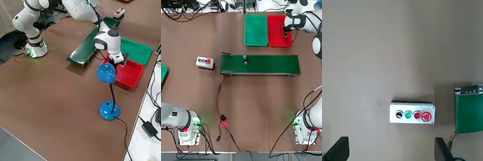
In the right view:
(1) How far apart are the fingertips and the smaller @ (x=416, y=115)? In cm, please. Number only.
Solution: 39.2
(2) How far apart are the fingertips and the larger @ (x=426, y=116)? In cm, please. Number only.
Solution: 39.2
